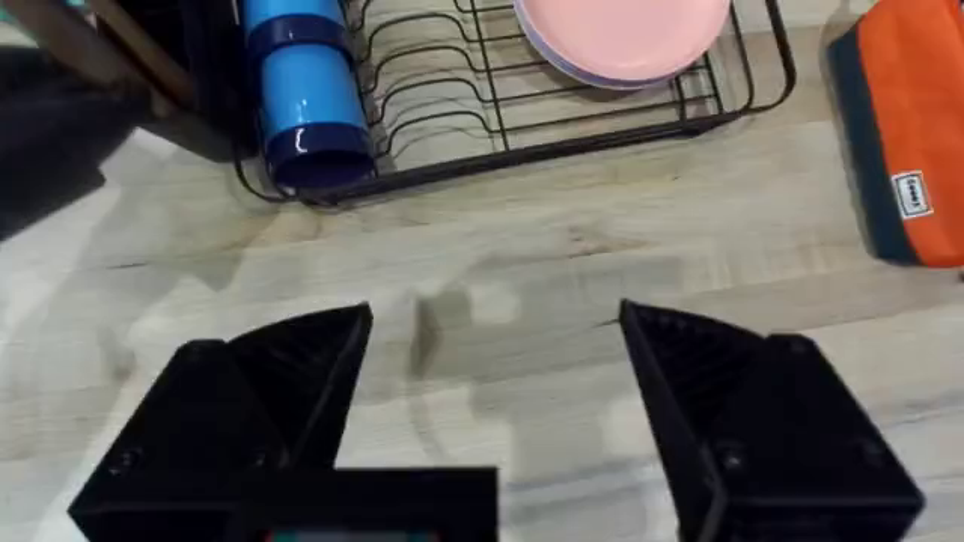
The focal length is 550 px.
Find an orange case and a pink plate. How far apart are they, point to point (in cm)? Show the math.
Orange case: pixel (904, 137), depth ≈ 44.4 cm
Pink plate: pixel (625, 32), depth ≈ 44.6 cm
Difference across the image ≈ 24.0 cm
Depth difference = 44.6 − 44.4 = 0.2 cm
Total distance = √(difference across the image² + depth difference²) = √(24.0² + 0.2²) = 24.0 cm
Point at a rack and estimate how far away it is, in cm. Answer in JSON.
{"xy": [497, 121], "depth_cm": 47.3}
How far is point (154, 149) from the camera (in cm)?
45.1
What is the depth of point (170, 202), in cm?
44.7
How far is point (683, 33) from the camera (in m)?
0.440
